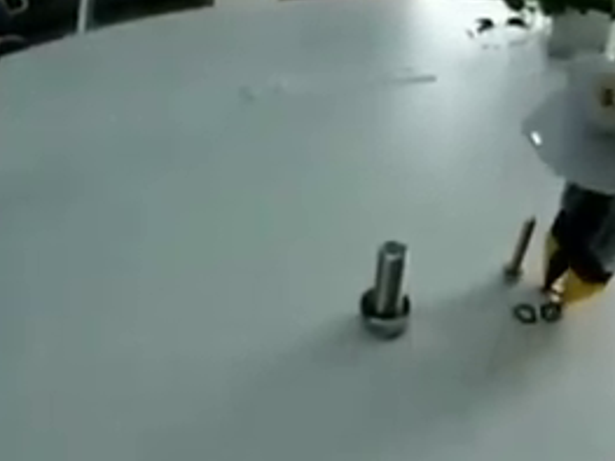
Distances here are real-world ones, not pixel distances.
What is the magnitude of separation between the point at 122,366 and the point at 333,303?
161 mm

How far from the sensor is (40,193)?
0.49 m

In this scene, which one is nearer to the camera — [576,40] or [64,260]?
[64,260]

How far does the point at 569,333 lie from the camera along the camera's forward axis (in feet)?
1.10

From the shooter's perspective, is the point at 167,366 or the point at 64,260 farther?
the point at 64,260

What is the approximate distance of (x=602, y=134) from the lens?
9.27 inches

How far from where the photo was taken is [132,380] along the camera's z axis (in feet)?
1.03

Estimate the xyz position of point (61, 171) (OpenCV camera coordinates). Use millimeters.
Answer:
(-289, -73, 524)

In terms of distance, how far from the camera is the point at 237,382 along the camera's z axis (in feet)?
1.02

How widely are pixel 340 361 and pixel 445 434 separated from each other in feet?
0.28

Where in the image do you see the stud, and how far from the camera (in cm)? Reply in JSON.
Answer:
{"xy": [387, 286], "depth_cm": 31.7}

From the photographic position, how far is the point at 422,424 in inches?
11.09

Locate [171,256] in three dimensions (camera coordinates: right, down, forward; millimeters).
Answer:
(-115, 19, 408)

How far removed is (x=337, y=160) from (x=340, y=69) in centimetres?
28.5

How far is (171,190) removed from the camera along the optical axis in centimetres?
48.4

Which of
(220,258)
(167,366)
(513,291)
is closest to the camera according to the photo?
(167,366)

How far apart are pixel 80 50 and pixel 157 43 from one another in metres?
0.18

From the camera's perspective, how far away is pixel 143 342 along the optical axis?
1.108 ft
